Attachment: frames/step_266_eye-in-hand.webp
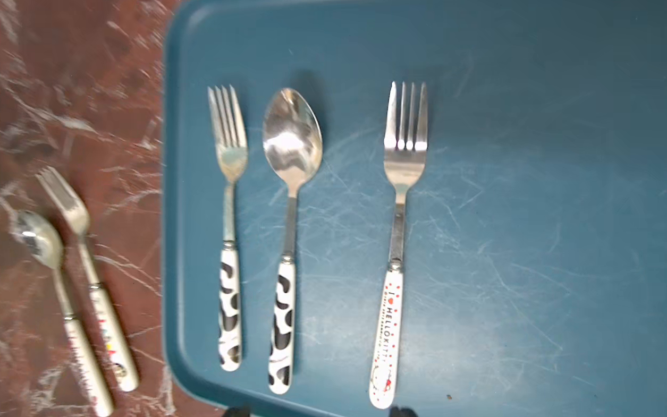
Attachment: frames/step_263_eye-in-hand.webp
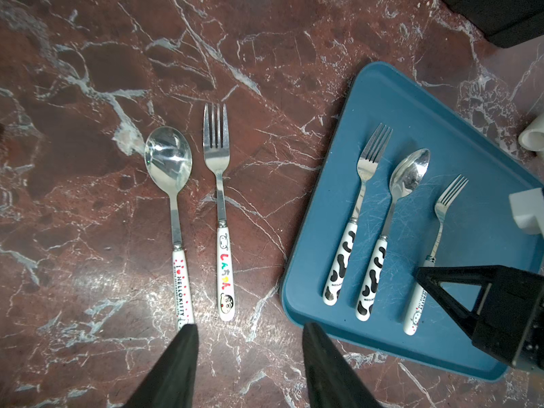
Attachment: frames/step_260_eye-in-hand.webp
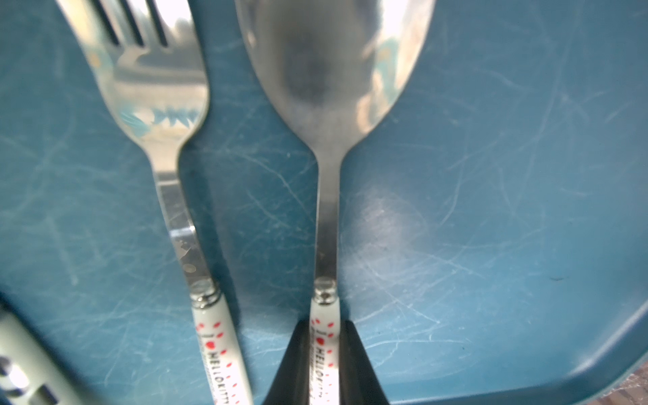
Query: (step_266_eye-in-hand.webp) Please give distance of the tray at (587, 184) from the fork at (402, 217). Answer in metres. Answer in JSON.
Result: {"estimate_m": 0.095}
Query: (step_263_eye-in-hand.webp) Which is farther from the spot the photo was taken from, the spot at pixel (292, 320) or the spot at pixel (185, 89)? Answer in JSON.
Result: {"estimate": "spot at pixel (292, 320)"}
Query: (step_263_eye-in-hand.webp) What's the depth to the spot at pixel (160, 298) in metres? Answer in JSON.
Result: {"estimate_m": 0.193}
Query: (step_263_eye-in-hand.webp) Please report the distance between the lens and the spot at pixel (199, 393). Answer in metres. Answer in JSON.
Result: {"estimate_m": 0.210}
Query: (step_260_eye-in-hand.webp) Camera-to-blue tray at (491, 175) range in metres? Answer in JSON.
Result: {"estimate_m": 0.072}
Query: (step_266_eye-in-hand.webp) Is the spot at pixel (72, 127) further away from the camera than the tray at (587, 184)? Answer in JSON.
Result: {"estimate": true}
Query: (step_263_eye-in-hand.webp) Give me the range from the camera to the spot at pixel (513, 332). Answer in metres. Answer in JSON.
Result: {"estimate_m": 0.189}
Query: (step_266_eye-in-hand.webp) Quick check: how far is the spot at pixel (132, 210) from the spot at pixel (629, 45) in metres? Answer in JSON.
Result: {"estimate_m": 0.327}
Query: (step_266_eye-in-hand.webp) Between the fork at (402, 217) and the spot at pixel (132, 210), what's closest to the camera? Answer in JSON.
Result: {"estimate": "fork at (402, 217)"}
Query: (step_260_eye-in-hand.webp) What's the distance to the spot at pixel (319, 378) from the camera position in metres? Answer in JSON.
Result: {"estimate_m": 0.094}
